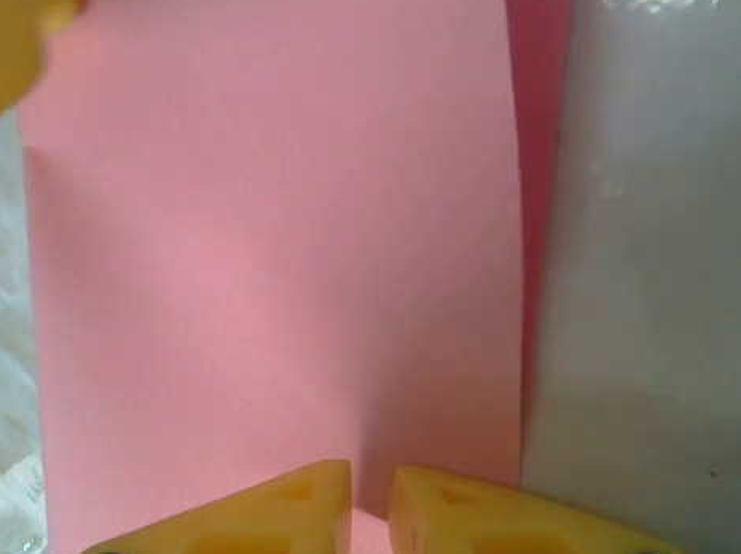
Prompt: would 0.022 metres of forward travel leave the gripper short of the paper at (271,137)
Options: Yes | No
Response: No

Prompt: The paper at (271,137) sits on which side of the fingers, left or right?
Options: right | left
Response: left

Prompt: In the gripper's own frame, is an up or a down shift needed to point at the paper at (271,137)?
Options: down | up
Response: up

